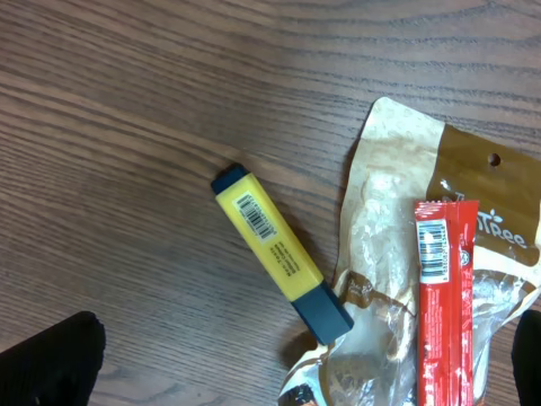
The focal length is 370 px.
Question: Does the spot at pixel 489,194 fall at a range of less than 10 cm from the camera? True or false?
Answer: false

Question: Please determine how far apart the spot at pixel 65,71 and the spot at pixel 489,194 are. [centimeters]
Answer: 24.7 cm

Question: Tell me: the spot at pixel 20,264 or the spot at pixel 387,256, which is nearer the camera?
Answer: the spot at pixel 387,256

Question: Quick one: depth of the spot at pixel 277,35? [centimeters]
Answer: 20.3 cm

